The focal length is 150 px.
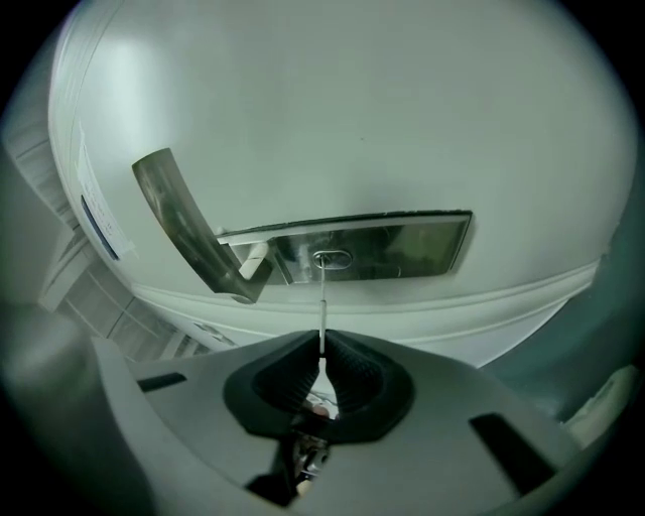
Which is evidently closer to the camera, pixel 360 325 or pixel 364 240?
pixel 364 240

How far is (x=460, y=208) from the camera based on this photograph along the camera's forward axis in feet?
0.325

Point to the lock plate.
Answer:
(413,242)

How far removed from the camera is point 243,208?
0.417 feet

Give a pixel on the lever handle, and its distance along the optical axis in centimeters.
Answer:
(186, 226), 7.2 centimeters

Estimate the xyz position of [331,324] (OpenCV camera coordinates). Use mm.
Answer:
(11, 106, 225)

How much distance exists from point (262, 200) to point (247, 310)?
0.726 ft

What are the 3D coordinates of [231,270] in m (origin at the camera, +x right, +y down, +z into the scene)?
(-0.070, 0.011, 0.105)

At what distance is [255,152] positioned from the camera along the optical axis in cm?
9.4

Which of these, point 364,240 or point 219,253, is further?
point 364,240

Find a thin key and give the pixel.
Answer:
[323, 306]

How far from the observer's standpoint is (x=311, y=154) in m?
0.093

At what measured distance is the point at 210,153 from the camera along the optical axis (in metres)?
0.094

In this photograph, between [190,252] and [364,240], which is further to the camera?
[364,240]

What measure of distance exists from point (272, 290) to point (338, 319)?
107 mm

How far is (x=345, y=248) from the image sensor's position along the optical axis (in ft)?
0.427

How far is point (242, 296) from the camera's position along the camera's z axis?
11.2 centimetres

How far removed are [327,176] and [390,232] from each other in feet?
0.213

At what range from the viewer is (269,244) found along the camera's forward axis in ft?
0.446

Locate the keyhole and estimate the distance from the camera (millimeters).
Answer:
[331,260], 140 millimeters

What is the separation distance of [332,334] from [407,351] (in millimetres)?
51
